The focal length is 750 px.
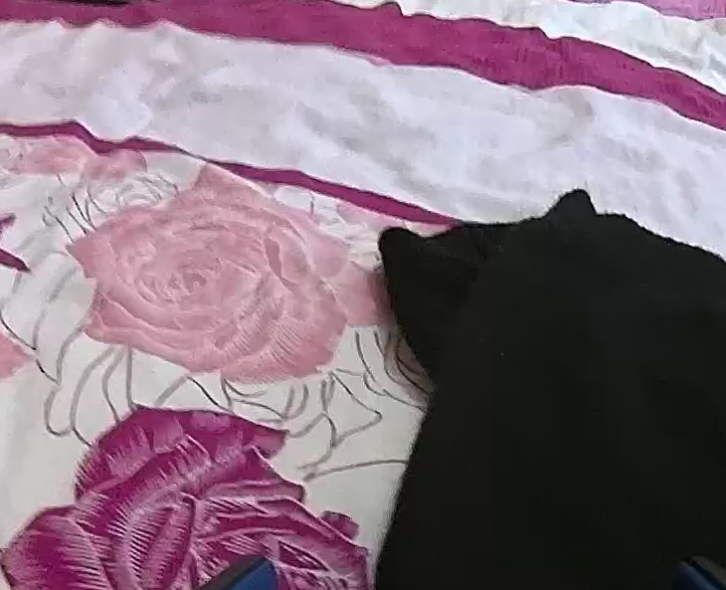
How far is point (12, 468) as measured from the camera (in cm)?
18.5

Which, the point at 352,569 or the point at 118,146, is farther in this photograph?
the point at 118,146

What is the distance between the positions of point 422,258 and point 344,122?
0.492 feet

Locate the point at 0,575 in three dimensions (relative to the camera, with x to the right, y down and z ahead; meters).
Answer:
(-0.092, 0.065, 0.161)

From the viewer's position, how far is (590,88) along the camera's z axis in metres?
0.480

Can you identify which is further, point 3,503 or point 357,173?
point 357,173

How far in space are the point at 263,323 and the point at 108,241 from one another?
0.076 m

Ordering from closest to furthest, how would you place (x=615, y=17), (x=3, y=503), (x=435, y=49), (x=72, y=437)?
(x=3, y=503) < (x=72, y=437) < (x=435, y=49) < (x=615, y=17)

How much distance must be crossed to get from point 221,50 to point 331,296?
278mm

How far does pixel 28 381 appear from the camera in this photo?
21.1cm

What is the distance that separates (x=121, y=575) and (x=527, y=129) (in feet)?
1.140

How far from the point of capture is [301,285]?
0.273 meters

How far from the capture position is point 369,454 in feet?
0.694

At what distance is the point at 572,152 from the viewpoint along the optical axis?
41.1cm

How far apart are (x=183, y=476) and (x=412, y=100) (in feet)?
0.999

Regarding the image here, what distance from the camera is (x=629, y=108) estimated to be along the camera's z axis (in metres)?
0.469

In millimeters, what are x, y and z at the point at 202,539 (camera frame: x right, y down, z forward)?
(-41, 60, 179)

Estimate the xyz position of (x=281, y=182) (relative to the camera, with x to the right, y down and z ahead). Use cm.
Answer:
(-3.8, -5.2, 34.4)

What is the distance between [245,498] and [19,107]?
0.300 m

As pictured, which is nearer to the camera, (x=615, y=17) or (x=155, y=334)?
(x=155, y=334)

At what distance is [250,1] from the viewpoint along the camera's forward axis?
65.0 centimetres

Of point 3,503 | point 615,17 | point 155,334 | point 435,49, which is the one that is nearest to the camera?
point 3,503

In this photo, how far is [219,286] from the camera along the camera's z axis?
26.4 centimetres
